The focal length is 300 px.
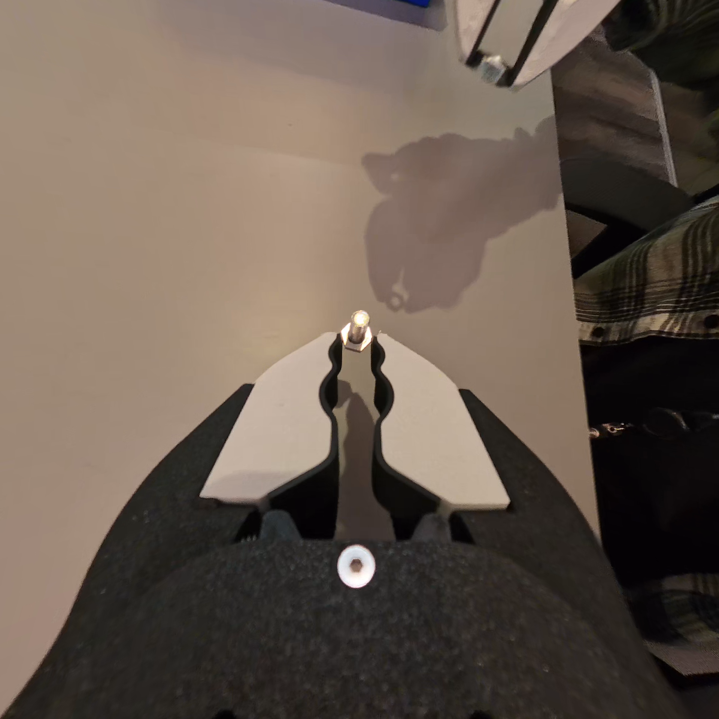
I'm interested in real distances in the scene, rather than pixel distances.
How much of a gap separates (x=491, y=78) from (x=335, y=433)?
13.4cm

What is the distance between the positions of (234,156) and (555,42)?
209mm

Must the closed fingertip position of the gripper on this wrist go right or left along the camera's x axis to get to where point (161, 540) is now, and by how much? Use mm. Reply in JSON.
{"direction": "left", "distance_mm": 36}

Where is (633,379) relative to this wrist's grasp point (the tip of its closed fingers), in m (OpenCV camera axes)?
(0.265, 0.030, 0.148)

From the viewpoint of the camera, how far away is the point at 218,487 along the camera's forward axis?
0.213 ft

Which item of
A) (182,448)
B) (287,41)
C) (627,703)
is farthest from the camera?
(287,41)

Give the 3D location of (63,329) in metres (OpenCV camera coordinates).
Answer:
(-0.175, -0.018, 0.178)

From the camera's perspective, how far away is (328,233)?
230mm

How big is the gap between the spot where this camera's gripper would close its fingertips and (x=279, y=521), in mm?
96

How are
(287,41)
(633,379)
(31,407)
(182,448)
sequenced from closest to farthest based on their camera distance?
(182,448)
(31,407)
(287,41)
(633,379)

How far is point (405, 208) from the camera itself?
0.250 m

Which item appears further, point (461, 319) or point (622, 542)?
point (622, 542)

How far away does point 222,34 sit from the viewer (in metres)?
0.247

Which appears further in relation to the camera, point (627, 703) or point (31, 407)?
point (31, 407)

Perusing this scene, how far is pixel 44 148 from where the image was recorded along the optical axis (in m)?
0.197

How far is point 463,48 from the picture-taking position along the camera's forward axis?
0.342ft

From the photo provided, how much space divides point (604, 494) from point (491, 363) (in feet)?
0.709

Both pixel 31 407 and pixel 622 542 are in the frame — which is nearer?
pixel 31 407

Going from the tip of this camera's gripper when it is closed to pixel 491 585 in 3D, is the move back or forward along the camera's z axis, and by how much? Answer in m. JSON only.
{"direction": "back", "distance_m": 0.096}

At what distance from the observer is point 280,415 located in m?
0.083

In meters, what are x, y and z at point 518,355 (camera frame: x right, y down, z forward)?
(0.129, -0.003, 0.244)

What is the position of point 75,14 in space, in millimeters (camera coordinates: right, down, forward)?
(-209, -254, 222)

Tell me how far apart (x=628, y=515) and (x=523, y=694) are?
1.215 feet

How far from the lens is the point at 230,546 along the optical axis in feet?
0.169

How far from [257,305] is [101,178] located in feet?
0.434

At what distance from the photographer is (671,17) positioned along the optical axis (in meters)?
0.183

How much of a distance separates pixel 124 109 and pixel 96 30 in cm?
7.1
